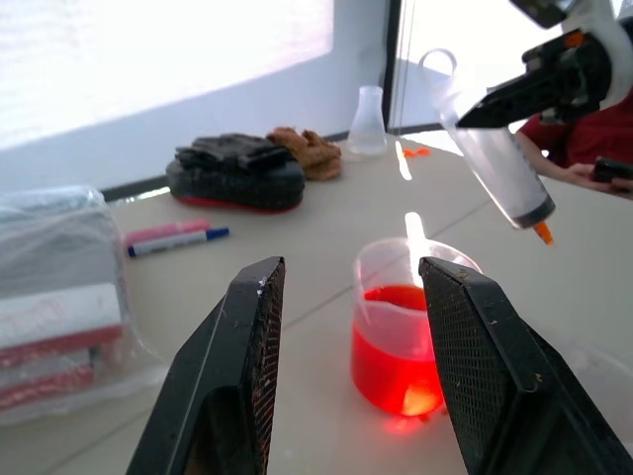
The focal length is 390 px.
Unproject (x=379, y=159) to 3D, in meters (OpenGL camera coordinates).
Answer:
(0.128, 0.161, -0.813)

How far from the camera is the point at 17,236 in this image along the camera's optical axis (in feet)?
1.385

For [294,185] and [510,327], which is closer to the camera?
[510,327]

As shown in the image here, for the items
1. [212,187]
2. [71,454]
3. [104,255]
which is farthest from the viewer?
[212,187]

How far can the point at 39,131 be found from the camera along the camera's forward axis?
2.350 feet

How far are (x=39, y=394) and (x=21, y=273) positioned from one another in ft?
0.433

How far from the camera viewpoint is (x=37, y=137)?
2.354ft

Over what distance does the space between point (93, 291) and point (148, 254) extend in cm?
14.7

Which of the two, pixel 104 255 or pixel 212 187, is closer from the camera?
pixel 104 255

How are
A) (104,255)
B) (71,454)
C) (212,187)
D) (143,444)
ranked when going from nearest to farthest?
(143,444)
(71,454)
(104,255)
(212,187)

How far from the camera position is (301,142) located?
69.1 cm

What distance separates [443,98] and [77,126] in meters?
0.731

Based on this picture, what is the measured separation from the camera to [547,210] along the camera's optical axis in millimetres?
310

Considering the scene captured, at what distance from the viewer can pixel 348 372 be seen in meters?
0.343

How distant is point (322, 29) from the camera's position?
3.347 feet

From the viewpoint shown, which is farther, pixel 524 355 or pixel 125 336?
pixel 125 336

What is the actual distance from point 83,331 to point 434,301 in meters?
0.301

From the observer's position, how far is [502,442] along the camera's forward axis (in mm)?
64

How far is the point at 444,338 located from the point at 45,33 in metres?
0.841

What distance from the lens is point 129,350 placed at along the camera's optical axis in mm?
326

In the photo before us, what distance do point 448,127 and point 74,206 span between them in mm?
455

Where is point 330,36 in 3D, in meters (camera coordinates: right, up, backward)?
(0.036, 0.538, -1.044)

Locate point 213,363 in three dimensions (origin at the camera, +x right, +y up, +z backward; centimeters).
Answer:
(-1.7, -2.0, -6.2)
